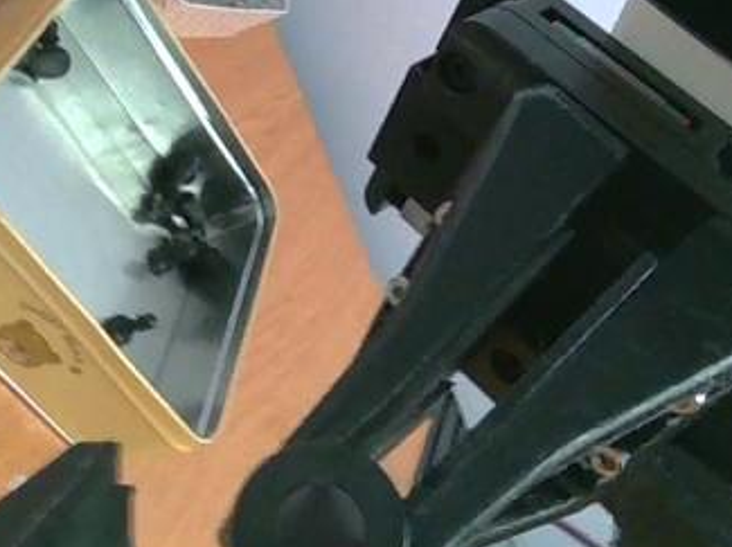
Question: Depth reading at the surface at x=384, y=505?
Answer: 10 centimetres

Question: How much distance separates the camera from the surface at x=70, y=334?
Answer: 34 centimetres

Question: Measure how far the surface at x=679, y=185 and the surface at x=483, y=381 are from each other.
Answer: 6 centimetres

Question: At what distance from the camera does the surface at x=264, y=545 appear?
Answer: 9 centimetres

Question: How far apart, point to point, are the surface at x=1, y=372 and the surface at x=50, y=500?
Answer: 31 centimetres

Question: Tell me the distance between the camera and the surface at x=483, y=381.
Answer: 17 centimetres

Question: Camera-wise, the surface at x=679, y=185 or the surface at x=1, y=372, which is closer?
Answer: the surface at x=679, y=185

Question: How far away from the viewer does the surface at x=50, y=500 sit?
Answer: 8 centimetres

